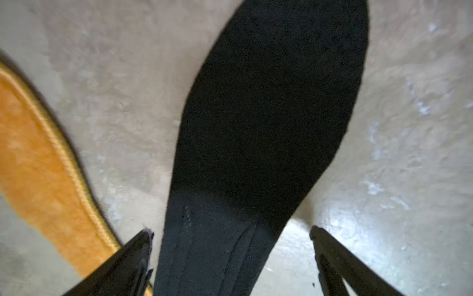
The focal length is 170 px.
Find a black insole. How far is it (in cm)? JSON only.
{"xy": [271, 99], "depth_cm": 8.4}
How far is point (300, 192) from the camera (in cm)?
9.5
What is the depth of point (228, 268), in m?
0.11
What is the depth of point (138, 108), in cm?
10.1
